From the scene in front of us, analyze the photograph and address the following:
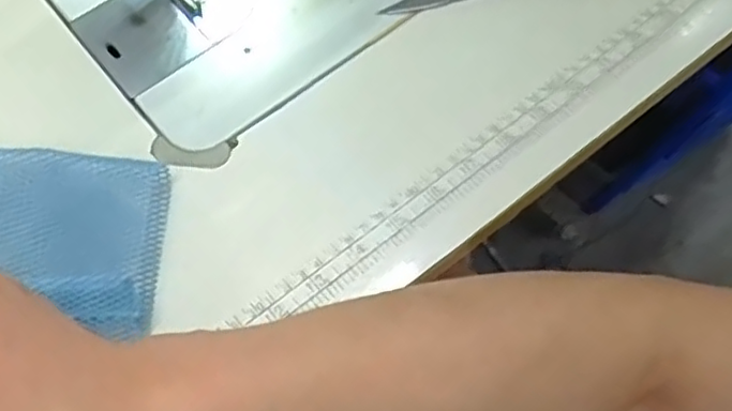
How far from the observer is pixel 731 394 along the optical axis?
11.29 inches

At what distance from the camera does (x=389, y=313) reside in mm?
310

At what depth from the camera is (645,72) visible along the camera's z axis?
58.9 cm

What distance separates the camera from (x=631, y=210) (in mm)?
1105

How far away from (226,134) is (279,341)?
133 mm

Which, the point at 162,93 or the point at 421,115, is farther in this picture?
the point at 421,115

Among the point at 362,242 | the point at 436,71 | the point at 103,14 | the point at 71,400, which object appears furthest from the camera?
the point at 436,71

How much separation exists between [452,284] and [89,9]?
0.851 feet

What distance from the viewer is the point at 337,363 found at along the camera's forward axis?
28.4 cm

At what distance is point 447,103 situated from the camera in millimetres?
485

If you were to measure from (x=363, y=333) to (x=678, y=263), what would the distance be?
37.92 inches

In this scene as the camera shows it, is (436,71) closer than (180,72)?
No

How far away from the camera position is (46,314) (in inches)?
10.56

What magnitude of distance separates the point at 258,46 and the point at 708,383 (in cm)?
27.3

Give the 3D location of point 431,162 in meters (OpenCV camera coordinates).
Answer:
(0.044, -0.030, 0.508)

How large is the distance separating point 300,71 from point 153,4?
0.09 meters

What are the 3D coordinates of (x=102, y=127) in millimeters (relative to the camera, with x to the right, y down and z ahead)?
(-150, -44, 387)

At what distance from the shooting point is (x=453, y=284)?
0.32 m

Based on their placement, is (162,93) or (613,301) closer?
(613,301)

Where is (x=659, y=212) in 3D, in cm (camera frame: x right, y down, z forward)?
(44.3, 1.4, 114.5)

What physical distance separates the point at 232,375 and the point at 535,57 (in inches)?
12.00

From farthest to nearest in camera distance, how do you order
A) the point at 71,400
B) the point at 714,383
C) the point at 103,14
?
the point at 103,14 → the point at 714,383 → the point at 71,400

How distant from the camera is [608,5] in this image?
0.49m
